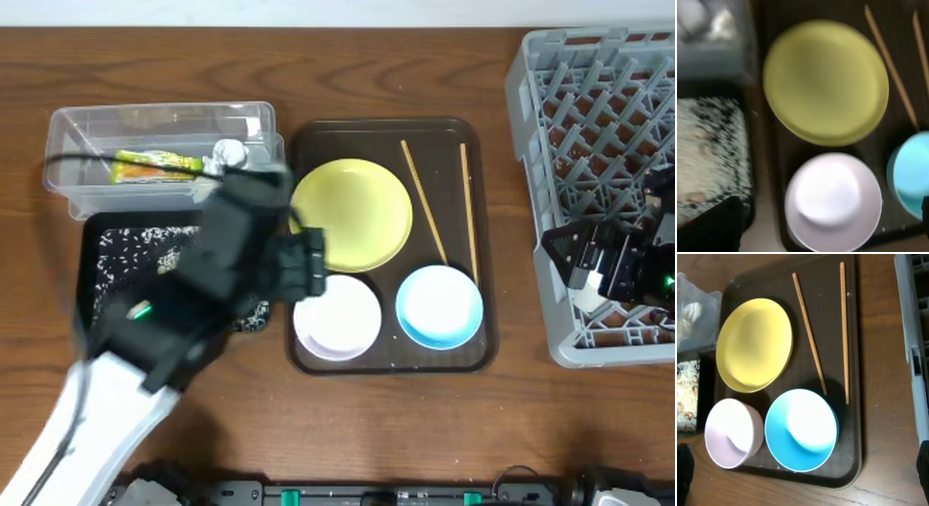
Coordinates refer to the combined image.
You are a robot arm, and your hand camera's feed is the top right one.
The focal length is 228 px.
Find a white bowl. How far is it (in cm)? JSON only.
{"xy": [832, 199], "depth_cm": 31.0}
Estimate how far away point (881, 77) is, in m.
0.354
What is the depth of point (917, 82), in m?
0.387
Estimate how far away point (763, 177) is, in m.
0.306
